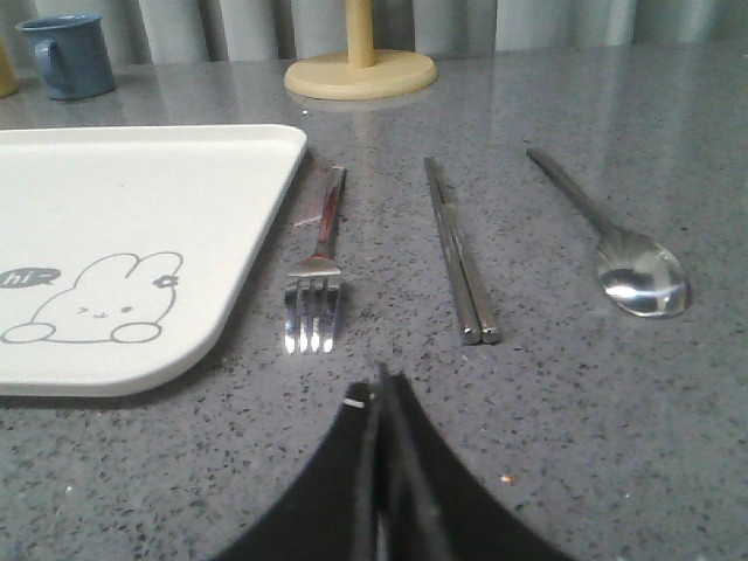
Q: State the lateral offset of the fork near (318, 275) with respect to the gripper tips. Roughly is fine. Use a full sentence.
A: I need to move sideways to line up with the fork near (318, 275), and the move is 1 in to the left.
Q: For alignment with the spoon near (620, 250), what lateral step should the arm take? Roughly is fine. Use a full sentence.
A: The side offset from the fingertips to the spoon near (620, 250) works out to 4 in to the right.
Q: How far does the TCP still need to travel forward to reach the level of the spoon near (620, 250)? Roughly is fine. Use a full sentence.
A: Along the gripper's pointing direction, the spoon near (620, 250) lies ahead of the fingertips by 6 in.
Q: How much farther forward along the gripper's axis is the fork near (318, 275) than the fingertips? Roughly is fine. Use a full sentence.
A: The forward distance from the fingertips along the tool axis to the fork near (318, 275) is 5 in.
